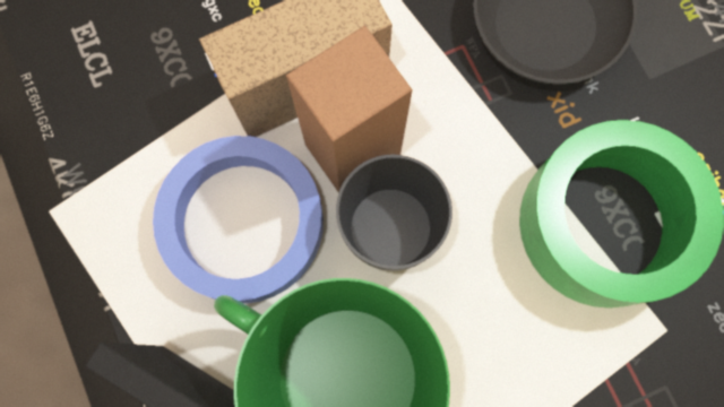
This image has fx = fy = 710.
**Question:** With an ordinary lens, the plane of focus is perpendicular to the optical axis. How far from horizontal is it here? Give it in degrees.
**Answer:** 12

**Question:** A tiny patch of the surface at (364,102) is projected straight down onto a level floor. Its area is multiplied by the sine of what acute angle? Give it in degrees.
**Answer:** 90

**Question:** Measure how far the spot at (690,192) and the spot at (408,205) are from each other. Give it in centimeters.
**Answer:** 16.6

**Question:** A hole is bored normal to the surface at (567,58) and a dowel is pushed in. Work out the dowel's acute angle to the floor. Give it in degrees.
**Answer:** 90

